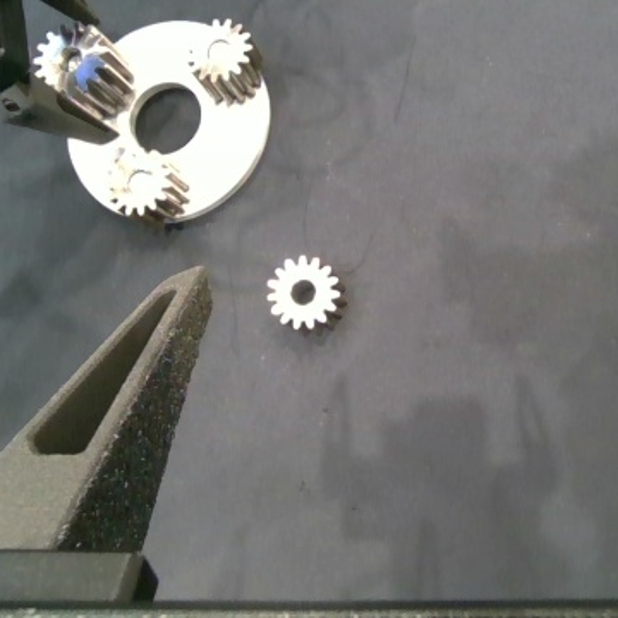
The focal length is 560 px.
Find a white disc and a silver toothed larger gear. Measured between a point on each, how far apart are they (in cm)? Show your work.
White disc: pixel (215, 162), depth ≈ 35.4 cm
Silver toothed larger gear: pixel (306, 289), depth ≈ 32.2 cm
Offset across the image ≈ 10.3 cm
Depth offset = 35.4 - 32.2 = 3.2 cm
Straight-line distance = sqrt(offset across the image^2 + depth offset^2) = sqrt(10.3^2 + 3.2^2) = 10.8 cm
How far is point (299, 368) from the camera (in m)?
0.334
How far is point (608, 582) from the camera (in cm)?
29.5
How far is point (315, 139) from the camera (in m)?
0.354
